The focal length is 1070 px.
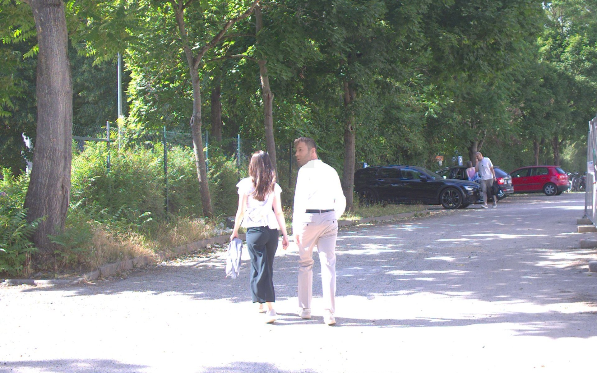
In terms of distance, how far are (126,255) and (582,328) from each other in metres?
7.24

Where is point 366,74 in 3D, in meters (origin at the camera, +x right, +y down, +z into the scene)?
(1.66, -2.56, 25.23)

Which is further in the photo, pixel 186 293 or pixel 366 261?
pixel 366 261

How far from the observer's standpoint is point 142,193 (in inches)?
718

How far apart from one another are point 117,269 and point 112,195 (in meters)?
3.08

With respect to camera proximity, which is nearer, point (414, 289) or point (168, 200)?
point (414, 289)

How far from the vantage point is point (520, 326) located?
9.88m

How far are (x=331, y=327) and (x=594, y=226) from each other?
13652 mm

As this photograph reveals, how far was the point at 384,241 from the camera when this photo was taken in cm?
1981

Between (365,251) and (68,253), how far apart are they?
5680mm

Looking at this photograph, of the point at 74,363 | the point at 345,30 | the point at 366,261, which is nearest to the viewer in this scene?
the point at 74,363

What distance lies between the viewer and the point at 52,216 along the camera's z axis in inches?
556

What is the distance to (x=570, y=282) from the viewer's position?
1298cm

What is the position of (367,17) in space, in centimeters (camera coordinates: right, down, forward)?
(157, -364, 2368)

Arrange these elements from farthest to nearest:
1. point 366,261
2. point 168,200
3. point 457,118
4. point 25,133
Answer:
point 457,118, point 25,133, point 168,200, point 366,261

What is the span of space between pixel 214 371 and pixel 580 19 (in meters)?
58.7

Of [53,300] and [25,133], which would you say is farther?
[25,133]

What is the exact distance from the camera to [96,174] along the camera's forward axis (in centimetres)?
1687

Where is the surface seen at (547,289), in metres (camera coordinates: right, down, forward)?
(2.93, 1.23, 12.44)

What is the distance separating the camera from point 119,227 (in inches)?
609

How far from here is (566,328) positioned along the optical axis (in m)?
9.82

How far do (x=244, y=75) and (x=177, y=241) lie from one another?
28.2ft

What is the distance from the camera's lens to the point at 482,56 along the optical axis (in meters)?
27.8
